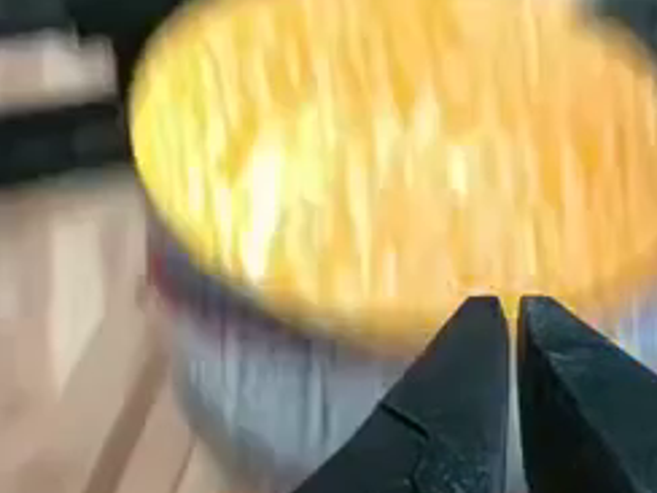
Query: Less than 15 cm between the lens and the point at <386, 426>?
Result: Yes
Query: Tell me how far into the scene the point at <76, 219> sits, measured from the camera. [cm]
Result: 59.3
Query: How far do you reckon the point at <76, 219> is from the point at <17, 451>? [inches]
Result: 6.8
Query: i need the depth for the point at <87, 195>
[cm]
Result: 61.0
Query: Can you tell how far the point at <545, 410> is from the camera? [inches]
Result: 3.3
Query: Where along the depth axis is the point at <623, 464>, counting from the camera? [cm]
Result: 6.4
